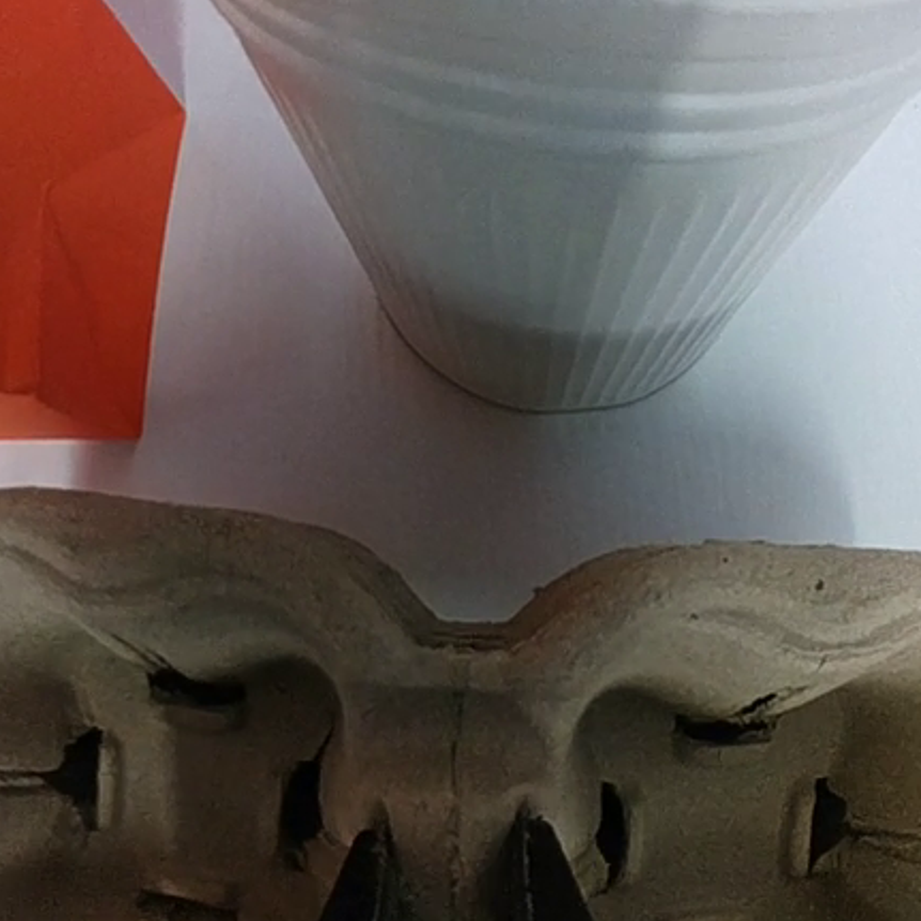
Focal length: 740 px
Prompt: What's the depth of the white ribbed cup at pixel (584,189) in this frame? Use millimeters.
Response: 71 mm.

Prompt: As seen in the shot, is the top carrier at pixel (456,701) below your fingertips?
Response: No.

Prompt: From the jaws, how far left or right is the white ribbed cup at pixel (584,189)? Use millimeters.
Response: 13 mm right.

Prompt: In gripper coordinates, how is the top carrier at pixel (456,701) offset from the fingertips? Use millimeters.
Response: 0 mm right, 24 mm up, 8 mm forward.

